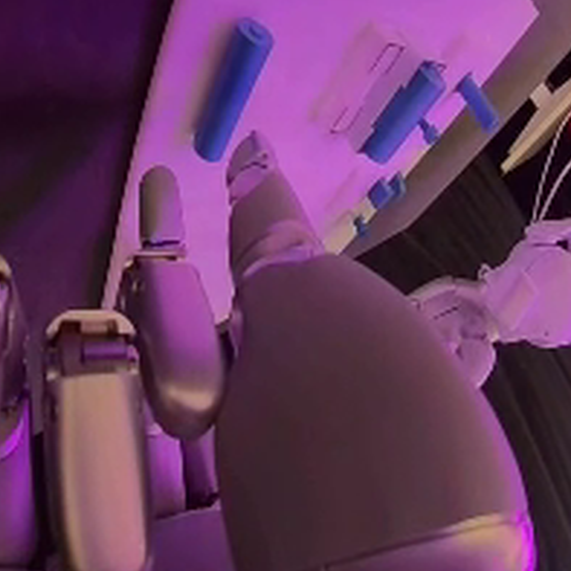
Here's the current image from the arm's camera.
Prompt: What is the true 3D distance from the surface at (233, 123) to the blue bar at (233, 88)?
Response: 14mm

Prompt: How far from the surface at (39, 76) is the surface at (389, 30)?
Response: 166mm

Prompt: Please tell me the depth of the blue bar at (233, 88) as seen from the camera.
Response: 133mm

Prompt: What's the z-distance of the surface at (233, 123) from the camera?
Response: 146mm

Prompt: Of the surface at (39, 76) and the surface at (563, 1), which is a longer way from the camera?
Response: the surface at (563, 1)

